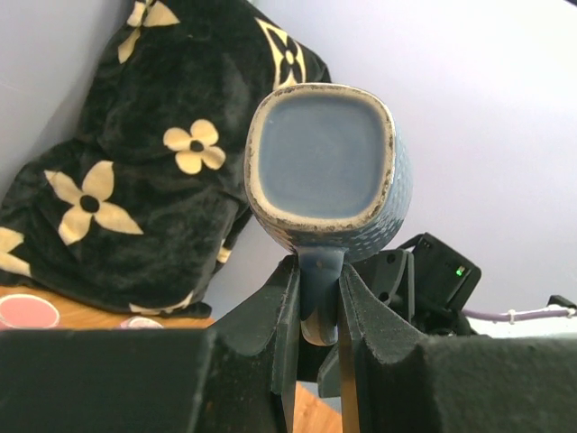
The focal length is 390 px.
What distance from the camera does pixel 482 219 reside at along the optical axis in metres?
0.77

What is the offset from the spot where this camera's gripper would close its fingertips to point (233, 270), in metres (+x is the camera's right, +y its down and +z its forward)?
(-0.136, 0.101, 0.746)

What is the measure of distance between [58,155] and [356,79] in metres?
0.57

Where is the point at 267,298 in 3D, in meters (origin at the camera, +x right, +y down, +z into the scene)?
(-0.005, 0.021, 0.103)

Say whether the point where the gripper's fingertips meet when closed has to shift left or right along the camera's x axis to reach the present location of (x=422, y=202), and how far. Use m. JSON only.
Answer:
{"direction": "right", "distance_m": 0.269}

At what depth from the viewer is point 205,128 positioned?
66.8 centimetres

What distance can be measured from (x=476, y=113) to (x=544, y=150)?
155 mm

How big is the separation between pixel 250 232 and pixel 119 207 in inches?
11.80

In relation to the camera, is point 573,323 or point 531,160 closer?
point 573,323

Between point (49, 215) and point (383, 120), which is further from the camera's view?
point (49, 215)

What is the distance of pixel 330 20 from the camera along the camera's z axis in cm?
82.5

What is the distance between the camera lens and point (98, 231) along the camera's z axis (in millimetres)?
655

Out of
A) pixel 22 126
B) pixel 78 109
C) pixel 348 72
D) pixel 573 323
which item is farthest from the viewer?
pixel 348 72

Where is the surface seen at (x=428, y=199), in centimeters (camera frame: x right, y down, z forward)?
(29.4, -3.5, 79.3)

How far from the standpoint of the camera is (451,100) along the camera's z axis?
77.3 centimetres

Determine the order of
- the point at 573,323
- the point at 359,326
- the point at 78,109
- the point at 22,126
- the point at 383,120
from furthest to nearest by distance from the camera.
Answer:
the point at 78,109, the point at 22,126, the point at 573,323, the point at 383,120, the point at 359,326

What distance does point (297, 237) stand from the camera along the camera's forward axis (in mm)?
116

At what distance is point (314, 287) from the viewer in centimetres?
12.6

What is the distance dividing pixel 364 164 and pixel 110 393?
89mm

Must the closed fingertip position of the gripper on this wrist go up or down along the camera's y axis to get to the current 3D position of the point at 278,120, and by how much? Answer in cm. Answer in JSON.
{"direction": "up", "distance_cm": 4.7}

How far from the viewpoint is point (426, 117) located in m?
0.79

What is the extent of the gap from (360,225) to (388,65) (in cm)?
78.5

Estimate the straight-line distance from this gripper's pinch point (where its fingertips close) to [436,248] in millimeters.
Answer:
237

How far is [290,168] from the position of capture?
0.11 m

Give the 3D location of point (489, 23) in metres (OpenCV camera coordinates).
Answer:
(0.408, -0.392, 0.752)

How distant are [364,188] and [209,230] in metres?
0.64

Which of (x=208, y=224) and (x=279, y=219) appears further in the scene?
(x=208, y=224)
